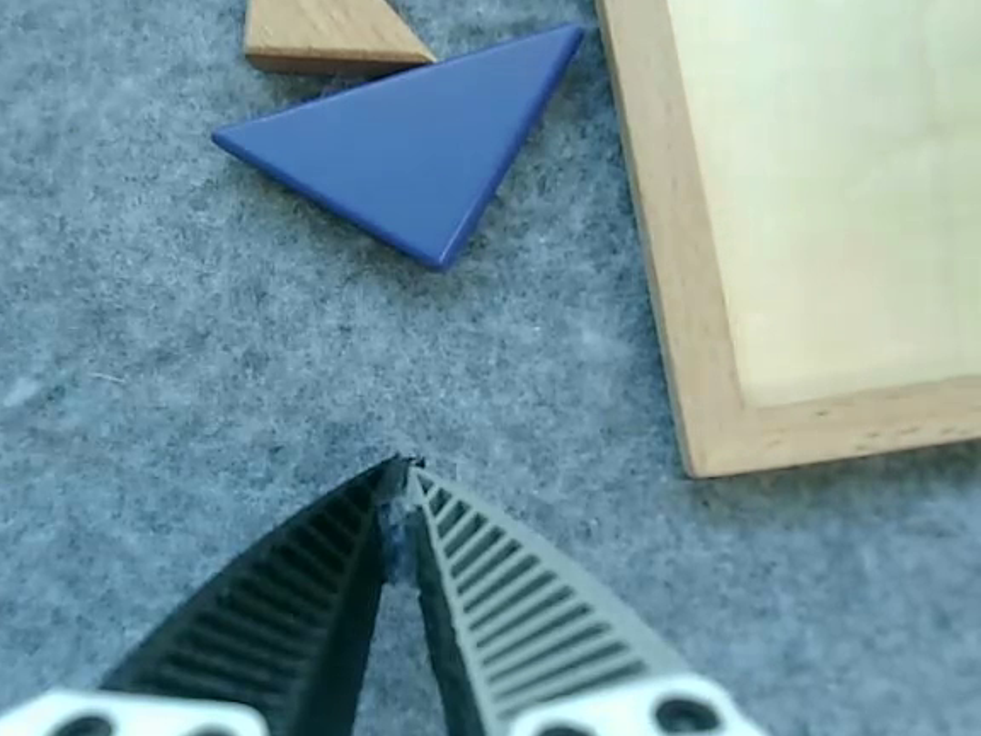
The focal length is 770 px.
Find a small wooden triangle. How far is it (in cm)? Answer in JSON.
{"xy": [326, 11], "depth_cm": 13.2}
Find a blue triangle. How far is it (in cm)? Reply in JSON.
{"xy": [411, 138], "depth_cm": 12.7}
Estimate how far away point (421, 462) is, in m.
0.132
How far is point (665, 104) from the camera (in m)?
0.126
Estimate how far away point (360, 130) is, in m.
0.128
